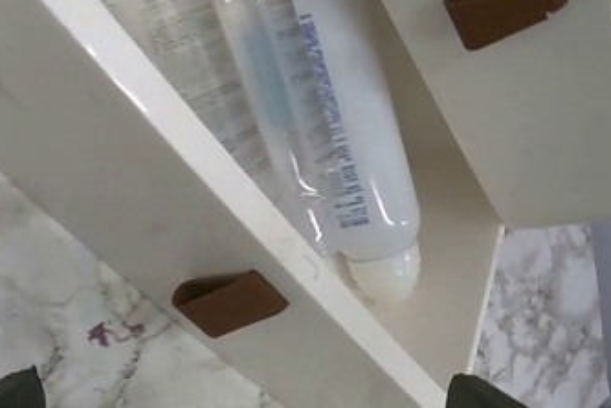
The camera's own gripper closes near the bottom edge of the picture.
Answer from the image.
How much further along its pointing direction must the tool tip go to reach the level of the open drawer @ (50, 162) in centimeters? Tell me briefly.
About 9.2 cm along the axis.

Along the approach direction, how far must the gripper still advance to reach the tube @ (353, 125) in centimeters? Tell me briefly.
Roughly 17.1 cm ahead of the tips.

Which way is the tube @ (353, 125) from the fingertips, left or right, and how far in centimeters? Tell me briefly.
Around 4.0 cm to the right.

